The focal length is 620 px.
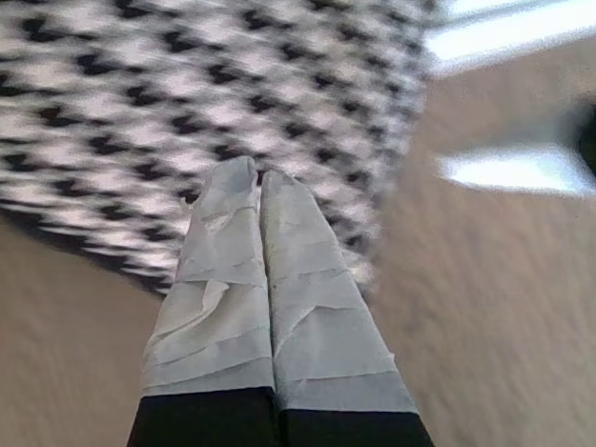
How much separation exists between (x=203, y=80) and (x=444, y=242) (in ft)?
1.29

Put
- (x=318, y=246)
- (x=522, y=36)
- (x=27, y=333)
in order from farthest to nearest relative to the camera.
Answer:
(x=522, y=36)
(x=27, y=333)
(x=318, y=246)

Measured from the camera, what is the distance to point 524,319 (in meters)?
0.64

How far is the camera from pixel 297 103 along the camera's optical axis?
0.24 metres

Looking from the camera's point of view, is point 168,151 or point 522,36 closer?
point 168,151

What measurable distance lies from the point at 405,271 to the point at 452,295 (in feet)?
0.20

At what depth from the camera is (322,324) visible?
0.09 m

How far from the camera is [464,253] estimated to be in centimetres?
58.5

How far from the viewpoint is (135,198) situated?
22.6 centimetres

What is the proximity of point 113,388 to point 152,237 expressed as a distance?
0.613 feet

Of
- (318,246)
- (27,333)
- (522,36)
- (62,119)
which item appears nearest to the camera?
(318,246)

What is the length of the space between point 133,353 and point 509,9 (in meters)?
0.39

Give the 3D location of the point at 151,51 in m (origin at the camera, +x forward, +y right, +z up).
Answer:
(0.202, -0.049, 0.058)

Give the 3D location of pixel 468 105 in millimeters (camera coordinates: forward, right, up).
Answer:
(584, 149, 106)

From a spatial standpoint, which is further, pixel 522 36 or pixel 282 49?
pixel 522 36

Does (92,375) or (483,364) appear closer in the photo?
(92,375)

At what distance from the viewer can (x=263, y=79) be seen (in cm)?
22.8

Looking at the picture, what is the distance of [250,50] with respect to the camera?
0.726 feet

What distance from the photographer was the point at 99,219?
228 mm

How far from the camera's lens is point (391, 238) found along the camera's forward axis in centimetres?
52.8

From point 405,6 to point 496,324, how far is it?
0.41 m

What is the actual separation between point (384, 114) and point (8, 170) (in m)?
0.16

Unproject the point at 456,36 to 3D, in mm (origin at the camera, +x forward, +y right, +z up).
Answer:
(471, 113, 136)
